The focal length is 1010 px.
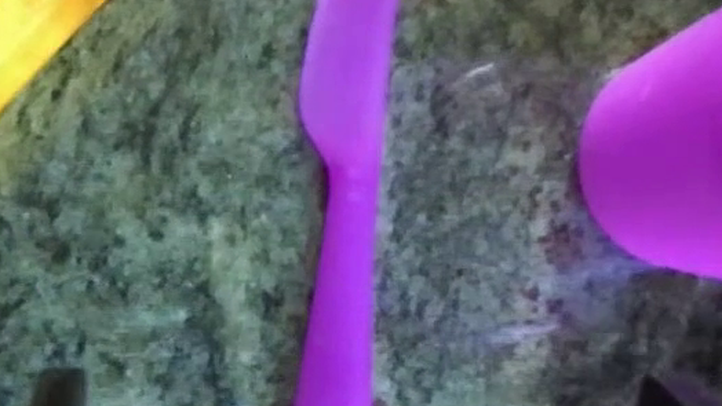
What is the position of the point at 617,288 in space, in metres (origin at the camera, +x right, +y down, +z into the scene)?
(0.068, 0.024, 0.291)

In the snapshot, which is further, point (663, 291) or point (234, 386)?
point (663, 291)

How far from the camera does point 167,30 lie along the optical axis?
0.846 ft

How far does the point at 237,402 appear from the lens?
0.257 meters

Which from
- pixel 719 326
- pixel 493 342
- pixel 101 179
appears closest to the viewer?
pixel 101 179

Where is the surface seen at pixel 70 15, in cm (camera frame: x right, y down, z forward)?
(-32.5, -21.2, 112.4)

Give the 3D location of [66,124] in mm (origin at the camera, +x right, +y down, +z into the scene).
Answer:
(-74, -20, 249)

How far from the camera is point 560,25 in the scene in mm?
290

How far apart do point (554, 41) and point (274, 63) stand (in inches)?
3.00

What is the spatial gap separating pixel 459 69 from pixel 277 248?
2.67 inches

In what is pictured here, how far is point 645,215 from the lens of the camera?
0.847 feet

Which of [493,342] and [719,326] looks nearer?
[493,342]

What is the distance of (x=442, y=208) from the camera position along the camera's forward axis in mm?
277

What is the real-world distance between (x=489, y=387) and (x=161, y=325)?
90mm

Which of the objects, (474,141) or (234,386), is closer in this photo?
(234,386)

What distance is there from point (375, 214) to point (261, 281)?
3.5 centimetres

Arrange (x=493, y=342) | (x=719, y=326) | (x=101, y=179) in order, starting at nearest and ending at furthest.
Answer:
(x=101, y=179), (x=493, y=342), (x=719, y=326)

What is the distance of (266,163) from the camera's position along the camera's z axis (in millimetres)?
263

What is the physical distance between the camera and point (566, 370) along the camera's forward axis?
0.285m

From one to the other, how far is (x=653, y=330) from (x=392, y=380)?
75mm

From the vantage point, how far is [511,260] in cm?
28.2

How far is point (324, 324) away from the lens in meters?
0.261

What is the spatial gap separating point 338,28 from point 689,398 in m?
0.147
